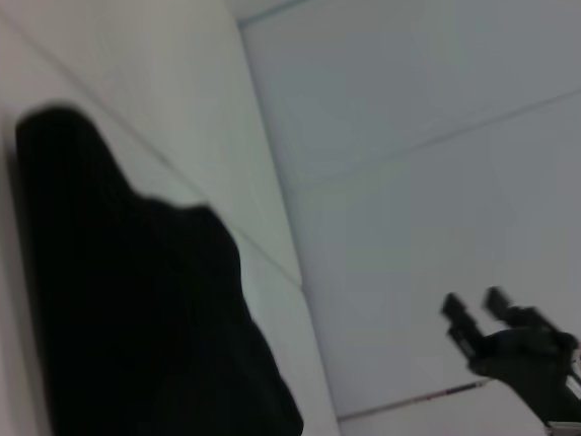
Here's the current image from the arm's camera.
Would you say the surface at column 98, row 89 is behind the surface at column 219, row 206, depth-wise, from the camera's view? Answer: Nope.
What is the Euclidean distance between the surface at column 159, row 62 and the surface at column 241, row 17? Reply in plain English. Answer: Somewhere around 0.609 m.
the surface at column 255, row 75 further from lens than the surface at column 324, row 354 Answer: Yep.
